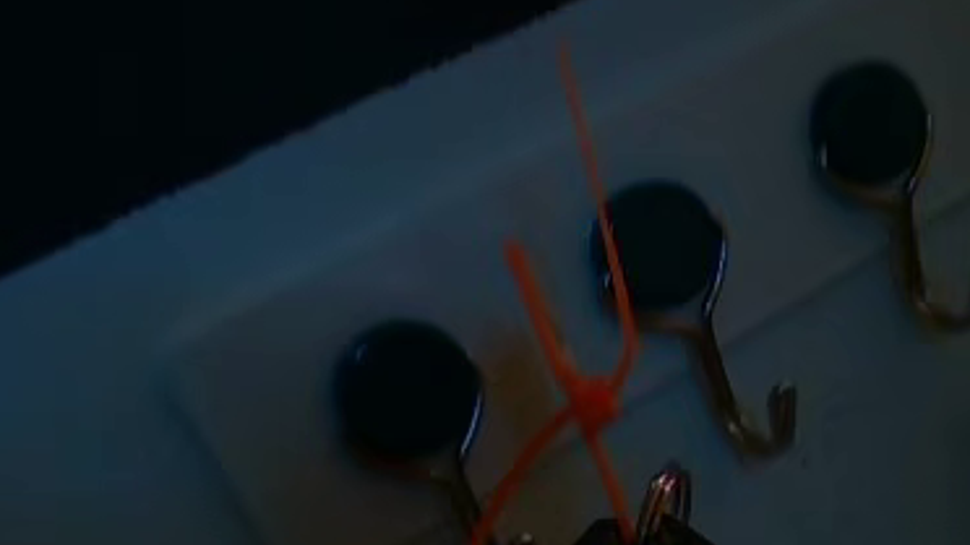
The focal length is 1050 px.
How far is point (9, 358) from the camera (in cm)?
12.8
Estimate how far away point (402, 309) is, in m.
0.142
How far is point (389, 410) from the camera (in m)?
0.139
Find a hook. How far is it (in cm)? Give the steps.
Location: (668, 238)
Opposite edges: (640, 184), (762, 458)
Span in the image = √((762 − 640)² + (458 − 184)²) = 300 px
True span ≈ 4.6 cm
Distance from the camera = focal length × true span / span in the image = 1050 × 4.6 / 300 = 16.1 cm
